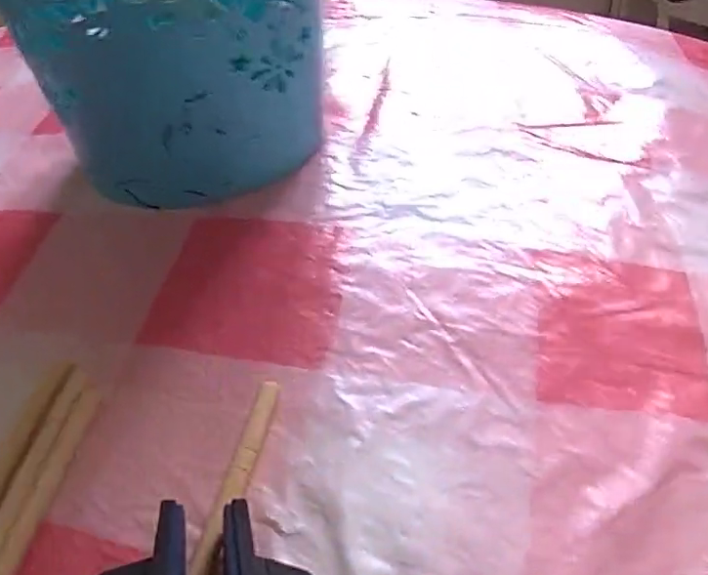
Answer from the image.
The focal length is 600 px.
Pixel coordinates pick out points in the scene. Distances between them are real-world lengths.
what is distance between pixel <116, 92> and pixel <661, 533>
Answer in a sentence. A string stretched from pixel <116, 92> to pixel <661, 533> would measure 18.5 centimetres.
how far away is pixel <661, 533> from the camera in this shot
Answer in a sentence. Seen from the camera, pixel <661, 533> lies at a depth of 11.6 centimetres.
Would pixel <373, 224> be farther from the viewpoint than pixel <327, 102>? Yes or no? no
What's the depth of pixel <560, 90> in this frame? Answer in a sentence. Pixel <560, 90> sits 25.1 centimetres from the camera.
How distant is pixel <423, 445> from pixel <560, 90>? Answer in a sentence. Between pixel <560, 90> and pixel <423, 445>, the distance is 18.9 centimetres.
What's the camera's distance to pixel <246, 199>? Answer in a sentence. Pixel <246, 199> has a depth from the camera of 20.1 centimetres.
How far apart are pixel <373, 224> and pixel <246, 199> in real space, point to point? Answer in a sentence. The vector from pixel <373, 224> to pixel <246, 199> has a length of 4.5 centimetres.
